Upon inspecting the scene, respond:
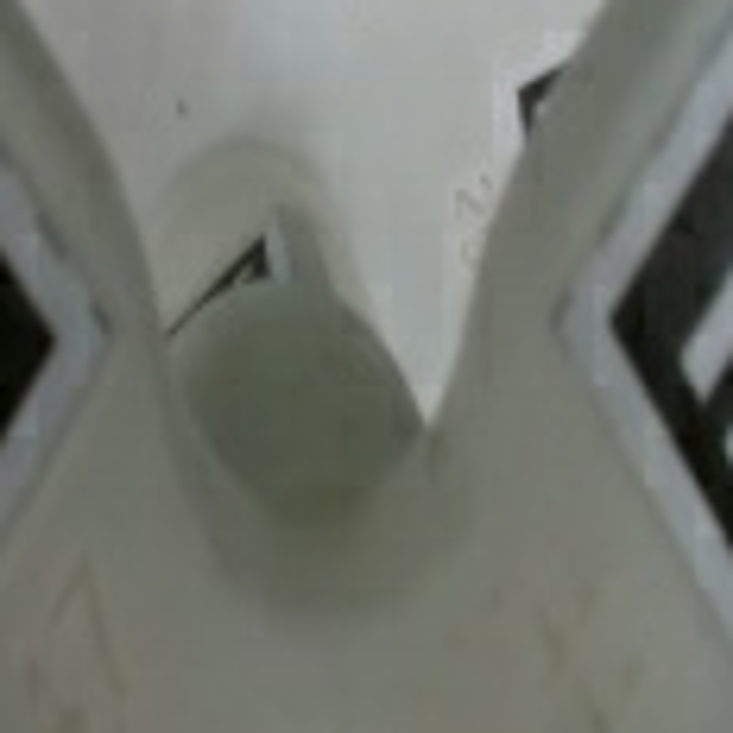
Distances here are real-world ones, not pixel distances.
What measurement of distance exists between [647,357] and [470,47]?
115 mm

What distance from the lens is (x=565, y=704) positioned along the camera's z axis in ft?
0.231

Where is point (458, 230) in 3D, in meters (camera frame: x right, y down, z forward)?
(0.016, -0.014, 0.180)

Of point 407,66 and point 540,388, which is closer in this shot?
point 540,388

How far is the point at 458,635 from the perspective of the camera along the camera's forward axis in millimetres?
69

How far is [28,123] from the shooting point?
0.058 meters

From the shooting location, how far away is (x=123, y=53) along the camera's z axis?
0.550 ft

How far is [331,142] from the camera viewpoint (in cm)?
17.5

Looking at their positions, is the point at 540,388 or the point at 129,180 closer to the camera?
the point at 540,388

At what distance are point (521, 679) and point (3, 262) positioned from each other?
38mm

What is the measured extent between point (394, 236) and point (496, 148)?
19mm

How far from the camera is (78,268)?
60 mm

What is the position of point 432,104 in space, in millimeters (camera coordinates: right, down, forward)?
(11, -26, 176)

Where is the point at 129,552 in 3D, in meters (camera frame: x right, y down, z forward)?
(-0.016, 0.007, 0.064)

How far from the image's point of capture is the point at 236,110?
6.75 inches

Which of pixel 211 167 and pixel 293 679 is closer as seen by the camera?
pixel 293 679

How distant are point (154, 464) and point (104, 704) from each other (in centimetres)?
1.0

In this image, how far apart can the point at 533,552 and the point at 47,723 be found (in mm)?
33

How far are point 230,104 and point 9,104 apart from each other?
0.376ft

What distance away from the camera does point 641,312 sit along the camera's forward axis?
0.064 m

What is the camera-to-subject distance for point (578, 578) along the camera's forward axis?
2.67 inches
